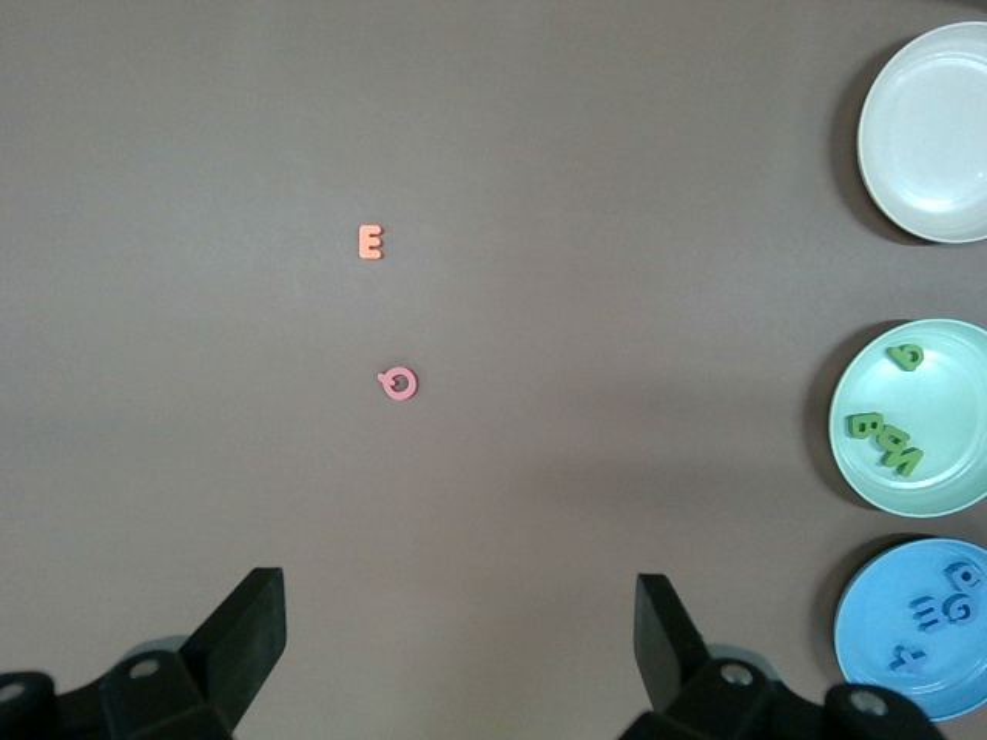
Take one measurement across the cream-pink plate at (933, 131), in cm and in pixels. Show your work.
Real size ~ 18.2 cm
Opposite edges: (921, 36), (921, 238)
Size in the image = 238 - 36 = 202 px
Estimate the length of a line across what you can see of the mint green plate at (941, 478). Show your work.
Real size ~ 19.3 cm
Opposite edges: (907, 322), (907, 515)
Size in the image = 515 - 322 = 193 px
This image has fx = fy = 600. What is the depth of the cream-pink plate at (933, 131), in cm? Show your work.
Distance = focal length * real size / size in the image = 600 * 18.2 / 202 = 54.1 cm
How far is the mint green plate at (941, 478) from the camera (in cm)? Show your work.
Distance = focal length * real size / size in the image = 600 * 19.3 / 193 = 60.0 cm
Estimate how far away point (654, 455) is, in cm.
60.6
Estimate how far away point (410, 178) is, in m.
0.574
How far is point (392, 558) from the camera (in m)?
0.615
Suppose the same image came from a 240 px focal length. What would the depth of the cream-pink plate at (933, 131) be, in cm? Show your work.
Distance = focal length * real size / size in the image = 240 * 18.2 / 202 = 21.6 cm
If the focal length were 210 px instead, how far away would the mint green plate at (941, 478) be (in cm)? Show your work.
Distance = focal length * real size / size in the image = 210 * 19.3 / 193 = 21.0 cm
